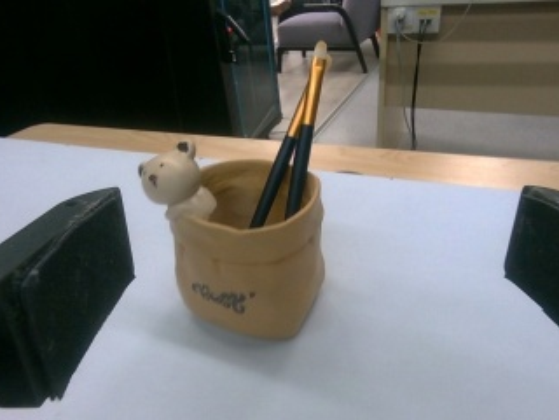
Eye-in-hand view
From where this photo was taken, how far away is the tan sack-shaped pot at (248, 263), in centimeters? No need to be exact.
approx. 18 centimeters
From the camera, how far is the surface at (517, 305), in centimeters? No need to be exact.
approx. 21 centimeters
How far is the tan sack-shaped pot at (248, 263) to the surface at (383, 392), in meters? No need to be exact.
approx. 0.09 meters
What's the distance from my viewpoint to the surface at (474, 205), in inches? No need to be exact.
approx. 12 inches
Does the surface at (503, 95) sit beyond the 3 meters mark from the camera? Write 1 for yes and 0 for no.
0
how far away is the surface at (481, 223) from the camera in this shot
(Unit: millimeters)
approx. 274 millimeters
